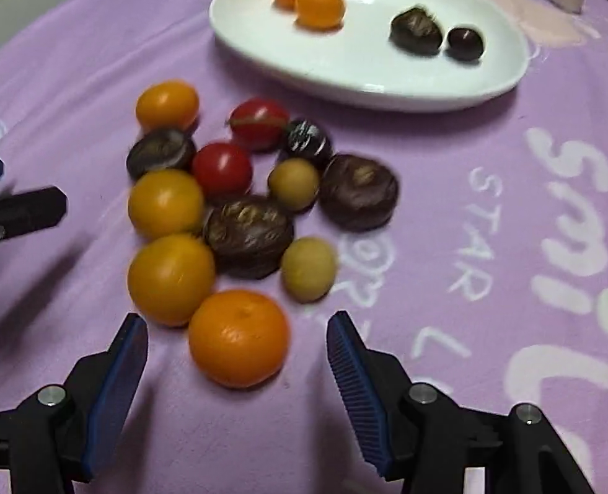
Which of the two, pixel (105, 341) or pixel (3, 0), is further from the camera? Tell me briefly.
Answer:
The more distant is pixel (3, 0).
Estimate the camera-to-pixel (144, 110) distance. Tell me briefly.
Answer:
Estimated at 0.199 meters.
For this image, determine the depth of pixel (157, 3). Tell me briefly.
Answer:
It's 0.331 meters away.
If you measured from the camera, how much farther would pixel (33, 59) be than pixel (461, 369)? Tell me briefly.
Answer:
About 0.142 meters.
